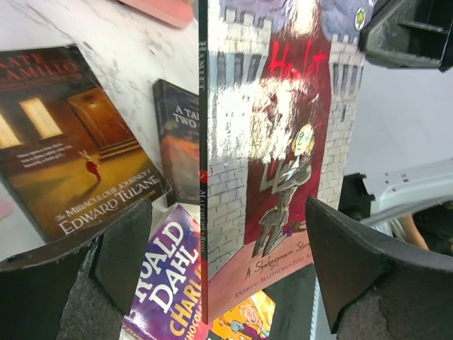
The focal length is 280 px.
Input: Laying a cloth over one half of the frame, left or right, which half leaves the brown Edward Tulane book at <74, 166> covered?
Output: Left.
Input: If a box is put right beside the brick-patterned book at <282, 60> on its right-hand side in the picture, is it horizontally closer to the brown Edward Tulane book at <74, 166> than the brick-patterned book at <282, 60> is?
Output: No.
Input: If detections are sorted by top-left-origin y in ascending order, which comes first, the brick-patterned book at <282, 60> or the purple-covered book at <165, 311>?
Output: The brick-patterned book.
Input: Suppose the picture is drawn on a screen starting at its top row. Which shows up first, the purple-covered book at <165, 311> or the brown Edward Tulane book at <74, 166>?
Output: The brown Edward Tulane book.
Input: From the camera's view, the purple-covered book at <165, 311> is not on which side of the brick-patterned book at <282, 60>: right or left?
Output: Right.
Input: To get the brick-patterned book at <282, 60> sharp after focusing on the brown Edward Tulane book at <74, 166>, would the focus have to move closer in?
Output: Yes.
